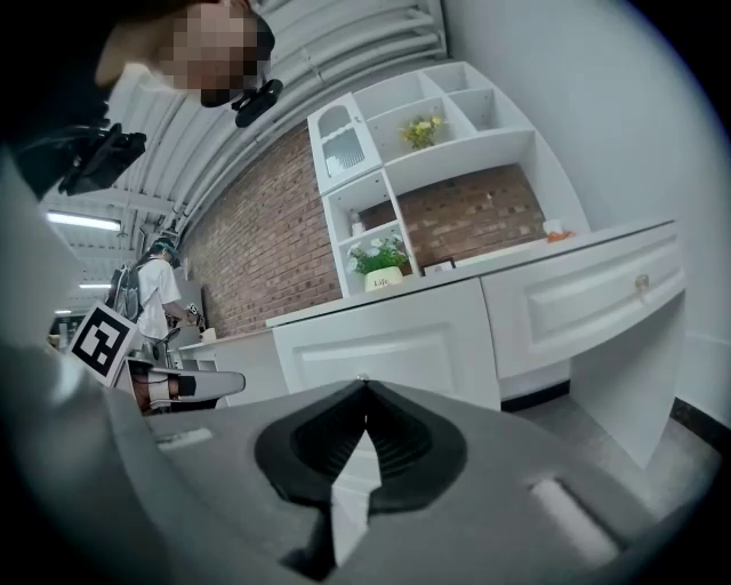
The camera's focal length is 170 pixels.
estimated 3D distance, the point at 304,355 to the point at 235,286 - 160.3 centimetres
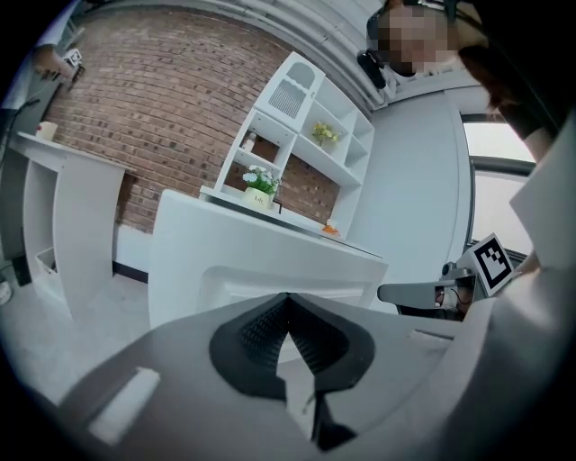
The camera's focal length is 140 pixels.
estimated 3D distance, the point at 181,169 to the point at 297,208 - 93.5 centimetres
